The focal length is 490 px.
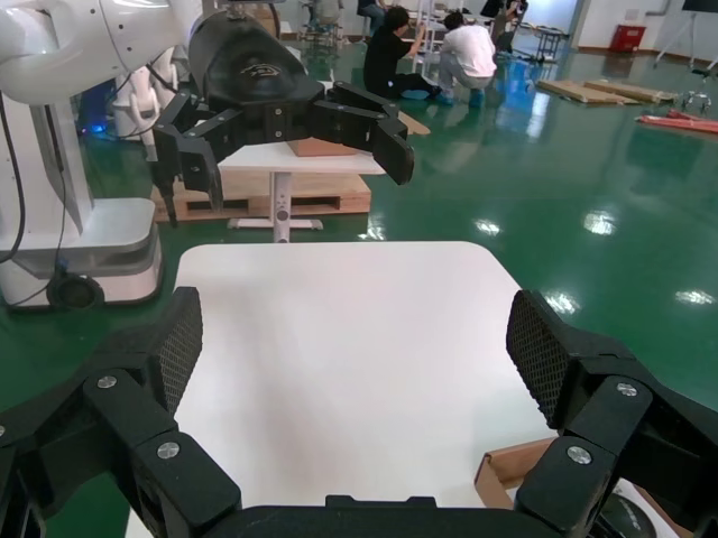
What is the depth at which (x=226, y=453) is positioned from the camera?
1.669ft

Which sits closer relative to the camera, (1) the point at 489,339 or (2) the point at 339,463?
(2) the point at 339,463

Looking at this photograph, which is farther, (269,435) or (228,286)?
(228,286)

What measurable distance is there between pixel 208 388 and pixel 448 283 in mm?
413

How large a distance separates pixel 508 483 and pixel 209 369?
36.9cm

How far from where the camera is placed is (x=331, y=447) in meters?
0.53

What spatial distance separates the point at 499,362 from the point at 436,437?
0.16 metres

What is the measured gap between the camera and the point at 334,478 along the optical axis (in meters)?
0.50

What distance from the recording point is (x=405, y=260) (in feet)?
2.81

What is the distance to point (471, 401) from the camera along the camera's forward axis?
0.60 meters

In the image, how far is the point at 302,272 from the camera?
81.7cm

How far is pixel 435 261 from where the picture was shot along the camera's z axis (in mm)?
855

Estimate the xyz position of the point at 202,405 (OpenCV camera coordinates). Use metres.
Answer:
(-0.185, 0.161, 0.563)

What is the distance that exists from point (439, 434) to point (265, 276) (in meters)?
0.39

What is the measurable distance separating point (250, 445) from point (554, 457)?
495 mm

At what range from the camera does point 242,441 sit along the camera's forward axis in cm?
52.9

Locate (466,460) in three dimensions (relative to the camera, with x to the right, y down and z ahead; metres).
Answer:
(0.114, 0.206, 0.530)

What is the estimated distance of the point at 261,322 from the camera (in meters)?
0.70

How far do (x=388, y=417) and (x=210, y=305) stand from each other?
32.7cm

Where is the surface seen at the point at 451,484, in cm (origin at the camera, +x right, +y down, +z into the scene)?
(9.5, 22.3, 50.6)

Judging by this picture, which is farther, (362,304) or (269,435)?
(362,304)
